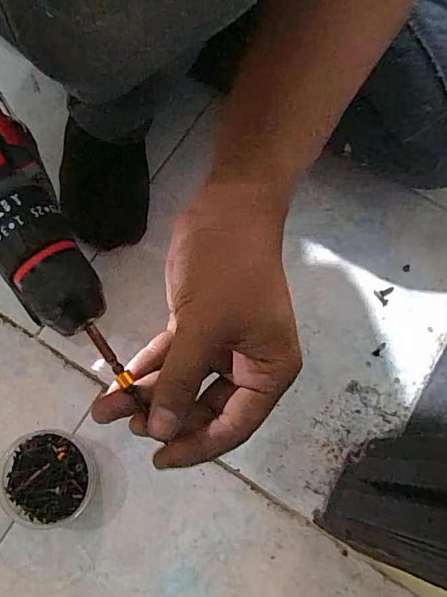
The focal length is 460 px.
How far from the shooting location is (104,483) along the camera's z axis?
1.489 ft

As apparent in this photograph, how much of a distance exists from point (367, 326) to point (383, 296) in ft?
0.14

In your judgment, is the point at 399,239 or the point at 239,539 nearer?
the point at 239,539

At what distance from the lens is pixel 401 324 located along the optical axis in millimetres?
554

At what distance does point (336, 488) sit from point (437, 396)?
0.451 feet

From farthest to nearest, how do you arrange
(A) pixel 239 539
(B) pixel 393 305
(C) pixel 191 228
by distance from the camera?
1. (B) pixel 393 305
2. (A) pixel 239 539
3. (C) pixel 191 228

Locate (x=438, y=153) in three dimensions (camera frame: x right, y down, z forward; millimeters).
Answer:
(192, -131, 481)

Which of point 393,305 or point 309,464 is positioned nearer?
point 309,464

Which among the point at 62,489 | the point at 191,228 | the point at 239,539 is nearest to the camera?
the point at 191,228

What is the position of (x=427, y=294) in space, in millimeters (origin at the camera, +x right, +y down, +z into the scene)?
(223, 0, 572)

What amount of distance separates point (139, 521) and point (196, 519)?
59 millimetres

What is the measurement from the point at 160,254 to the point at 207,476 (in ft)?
0.83

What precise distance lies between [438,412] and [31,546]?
0.42 m

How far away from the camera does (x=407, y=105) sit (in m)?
0.47

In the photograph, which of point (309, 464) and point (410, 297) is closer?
point (309, 464)

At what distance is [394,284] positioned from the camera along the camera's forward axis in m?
0.57

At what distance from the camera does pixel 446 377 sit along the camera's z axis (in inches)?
20.14

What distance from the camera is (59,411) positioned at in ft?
1.53

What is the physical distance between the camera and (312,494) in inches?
18.80

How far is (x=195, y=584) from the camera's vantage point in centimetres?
44.2

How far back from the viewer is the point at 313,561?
1.554 ft

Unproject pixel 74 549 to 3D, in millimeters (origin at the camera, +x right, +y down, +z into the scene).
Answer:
(-152, 255, 427)

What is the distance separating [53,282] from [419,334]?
1.467 ft
